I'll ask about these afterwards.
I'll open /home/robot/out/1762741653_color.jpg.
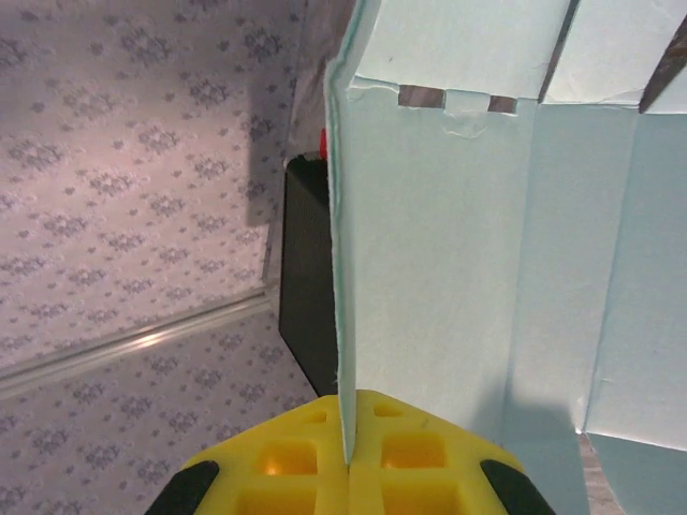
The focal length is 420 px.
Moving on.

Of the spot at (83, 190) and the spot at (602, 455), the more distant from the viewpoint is the spot at (83, 190).
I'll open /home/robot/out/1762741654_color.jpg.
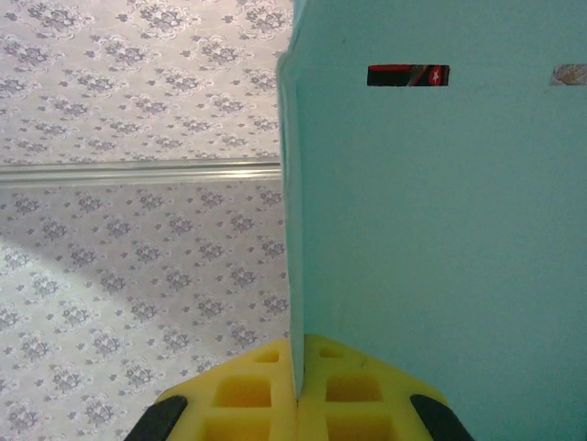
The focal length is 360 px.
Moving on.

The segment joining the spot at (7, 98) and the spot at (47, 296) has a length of 37 cm.
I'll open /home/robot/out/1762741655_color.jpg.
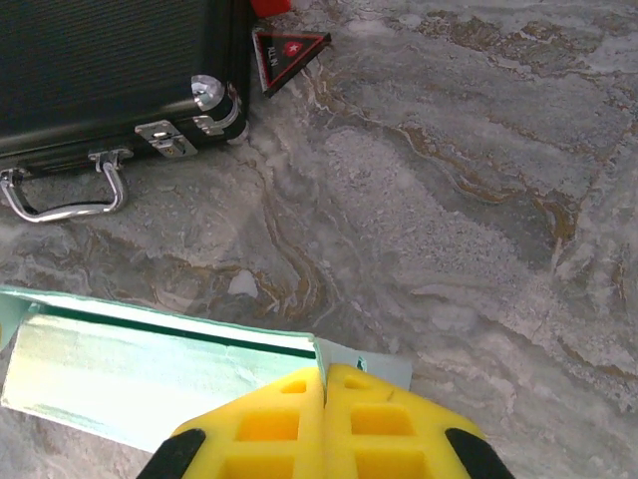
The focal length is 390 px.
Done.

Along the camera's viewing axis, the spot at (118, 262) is 29 cm out.
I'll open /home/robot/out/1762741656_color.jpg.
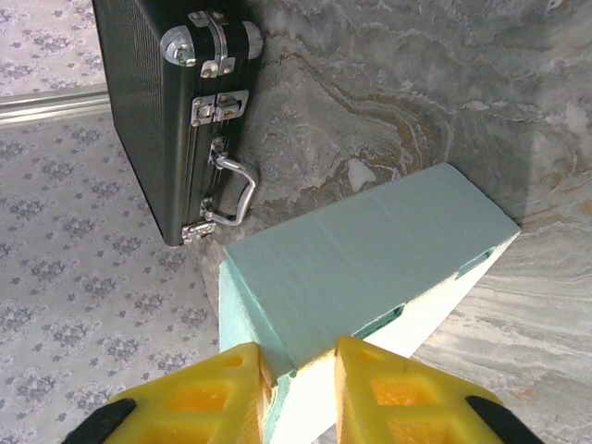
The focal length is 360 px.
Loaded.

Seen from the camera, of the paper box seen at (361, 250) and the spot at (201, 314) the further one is the spot at (201, 314).
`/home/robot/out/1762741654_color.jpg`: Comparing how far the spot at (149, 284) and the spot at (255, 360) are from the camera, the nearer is the spot at (255, 360).
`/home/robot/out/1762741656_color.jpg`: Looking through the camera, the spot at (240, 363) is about 8 cm away.
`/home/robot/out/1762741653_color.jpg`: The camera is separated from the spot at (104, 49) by 42 cm.
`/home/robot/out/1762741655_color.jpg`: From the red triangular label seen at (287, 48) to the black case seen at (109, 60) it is 13 cm.
